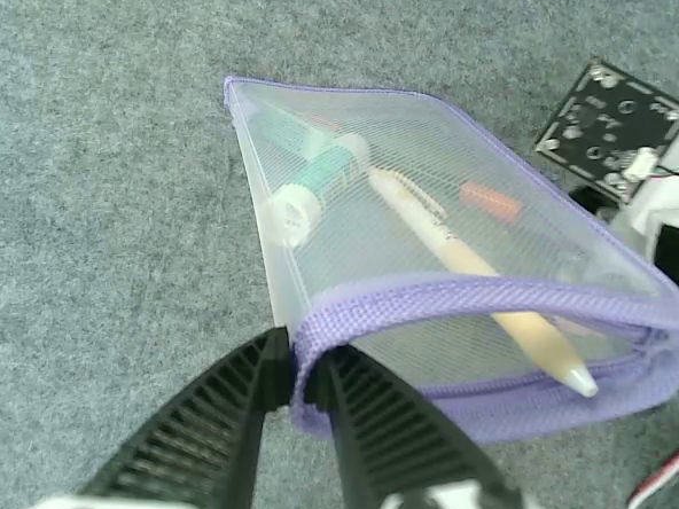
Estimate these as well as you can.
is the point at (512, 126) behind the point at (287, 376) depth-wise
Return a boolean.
True
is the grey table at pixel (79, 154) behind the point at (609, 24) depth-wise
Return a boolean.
False
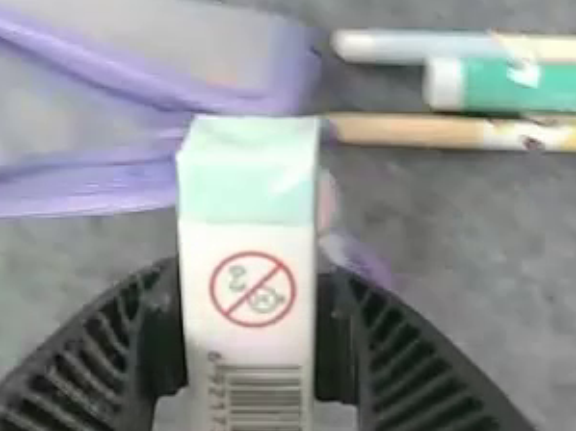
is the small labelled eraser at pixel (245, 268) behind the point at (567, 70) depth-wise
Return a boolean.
False
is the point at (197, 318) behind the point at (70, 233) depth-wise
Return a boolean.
False
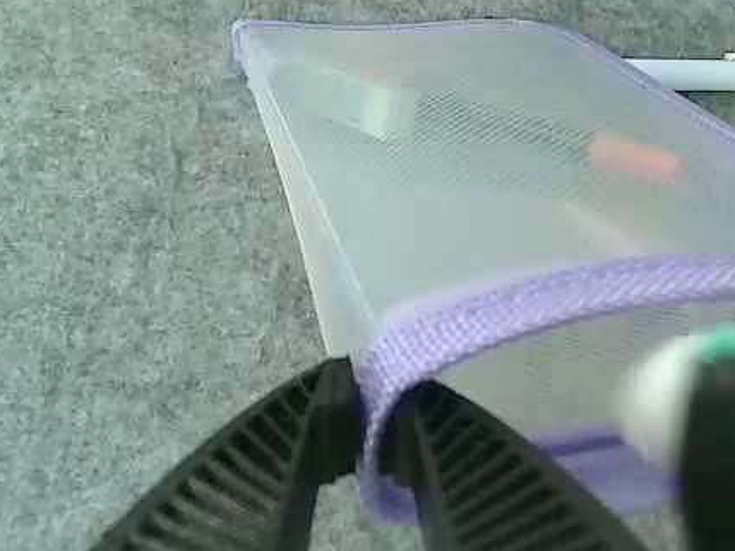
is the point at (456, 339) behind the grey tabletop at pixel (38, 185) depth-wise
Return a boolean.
False
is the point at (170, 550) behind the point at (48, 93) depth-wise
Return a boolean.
False
